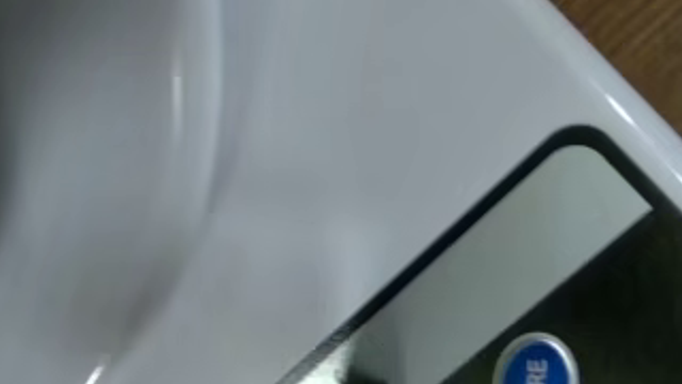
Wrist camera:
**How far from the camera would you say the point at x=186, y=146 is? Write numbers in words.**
Eight centimetres

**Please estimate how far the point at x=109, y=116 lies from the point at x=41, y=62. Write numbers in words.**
One centimetre

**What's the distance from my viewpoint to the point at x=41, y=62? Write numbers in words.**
Eight centimetres

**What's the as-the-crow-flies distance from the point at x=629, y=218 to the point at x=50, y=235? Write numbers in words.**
Seven centimetres

